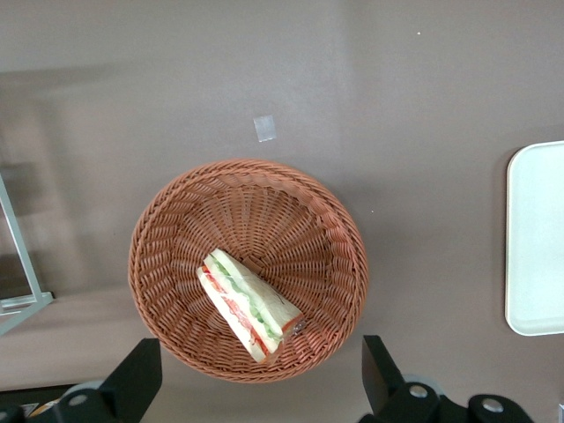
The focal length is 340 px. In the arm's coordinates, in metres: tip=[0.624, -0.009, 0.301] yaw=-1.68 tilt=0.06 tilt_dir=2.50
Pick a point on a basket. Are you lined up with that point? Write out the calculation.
Basket: at (176, 256)
Going straight down, the gripper lands at: (281, 207)
Offset right in the picture: about -0.145 m
Offset up in the picture: about -0.067 m
Picture right, in the arm's axes = (cos(yaw), sin(yaw)) = (cos(-1.68), sin(-1.68)) = (-0.109, -0.994)
Picture up, in the arm's axes = (-sin(yaw), cos(yaw)) = (0.994, -0.109)
Move = offset right * picture right + offset up * picture up = -0.145 * (-0.109, -0.994) + (-0.067) * (0.994, -0.109) = (-0.051, 0.151) m
Target = tip + move = (0.624, -0.009) + (-0.051, 0.151) = (0.573, 0.142) m
Distance to move = sqrt((-0.051)^2 + 0.151^2) = 0.159 m
Lined up (within 0.02 m)? 0.159 >= 0.02, so no
